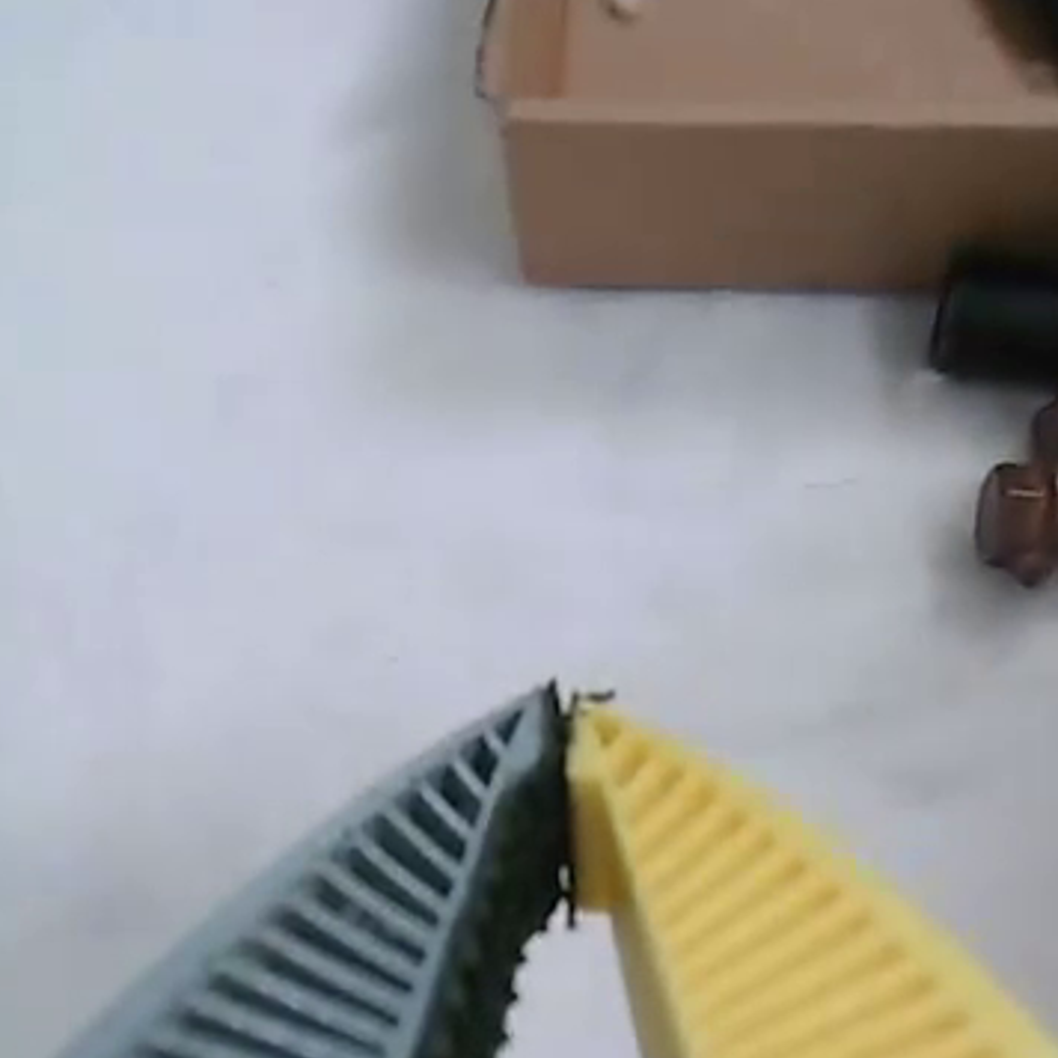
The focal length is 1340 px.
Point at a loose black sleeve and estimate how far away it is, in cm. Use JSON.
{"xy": [1044, 328], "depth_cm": 28.7}
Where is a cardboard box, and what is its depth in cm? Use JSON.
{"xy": [994, 203], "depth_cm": 28.7}
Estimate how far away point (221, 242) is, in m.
0.307
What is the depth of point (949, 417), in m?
0.299
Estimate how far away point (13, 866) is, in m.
0.221
